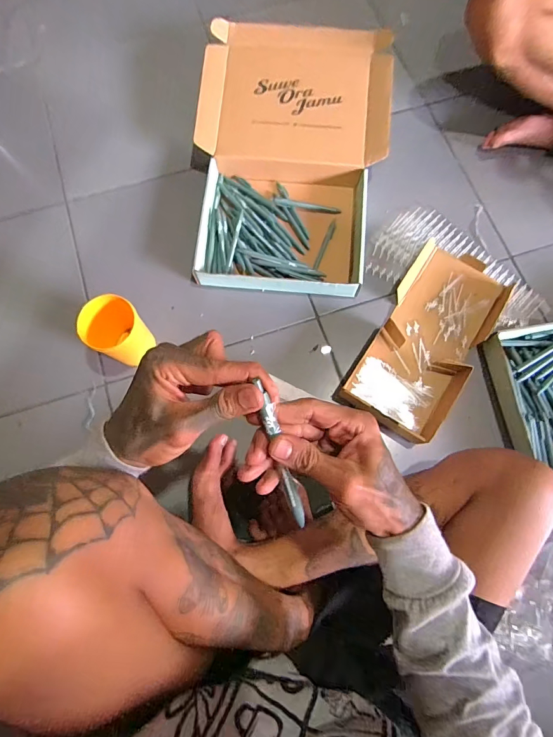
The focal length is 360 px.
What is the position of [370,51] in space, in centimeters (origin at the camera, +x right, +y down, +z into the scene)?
(18.4, -62.2, 71.1)

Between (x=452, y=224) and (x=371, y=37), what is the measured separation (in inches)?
15.77

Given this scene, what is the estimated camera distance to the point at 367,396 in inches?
24.47

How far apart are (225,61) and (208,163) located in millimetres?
209

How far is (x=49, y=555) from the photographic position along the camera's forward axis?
173 mm

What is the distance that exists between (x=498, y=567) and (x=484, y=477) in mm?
108

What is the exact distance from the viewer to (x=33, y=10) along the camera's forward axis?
801mm

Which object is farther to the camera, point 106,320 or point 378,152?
point 378,152

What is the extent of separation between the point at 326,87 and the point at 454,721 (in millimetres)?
927

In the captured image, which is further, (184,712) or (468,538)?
(468,538)

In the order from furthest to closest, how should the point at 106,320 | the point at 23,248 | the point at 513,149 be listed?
the point at 513,149 > the point at 23,248 > the point at 106,320

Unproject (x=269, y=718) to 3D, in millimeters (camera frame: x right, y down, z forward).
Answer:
(-6, 297, 308)

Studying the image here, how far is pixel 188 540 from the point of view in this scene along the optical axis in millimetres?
297

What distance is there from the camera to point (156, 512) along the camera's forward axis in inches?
10.57

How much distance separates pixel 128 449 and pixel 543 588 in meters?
0.63

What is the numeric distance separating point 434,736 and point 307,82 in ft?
3.14

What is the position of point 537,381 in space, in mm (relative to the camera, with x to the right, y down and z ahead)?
(442, 22, 615)

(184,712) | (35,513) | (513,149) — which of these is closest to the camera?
(35,513)

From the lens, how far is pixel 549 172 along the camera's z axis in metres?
0.76

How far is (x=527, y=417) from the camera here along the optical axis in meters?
0.60

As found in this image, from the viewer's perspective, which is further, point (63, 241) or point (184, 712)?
point (63, 241)

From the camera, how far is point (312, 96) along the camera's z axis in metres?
0.71

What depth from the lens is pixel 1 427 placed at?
2.056 ft
